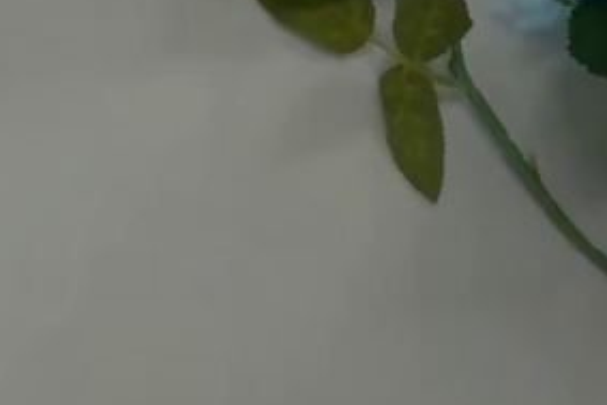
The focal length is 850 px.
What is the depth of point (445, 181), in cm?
37.1
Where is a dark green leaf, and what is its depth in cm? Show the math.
Location: (412, 118)
Endpoints: (405, 66), (424, 193)
Apparent size = √((424 − 405)² + (193 − 66)²) = 128 px
True size ≈ 5.6 cm
Depth = focal length × true size / apparent size = 850 × 5.6 / 128 = 37.2 cm
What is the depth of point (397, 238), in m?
0.363
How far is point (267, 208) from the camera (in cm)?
34.7
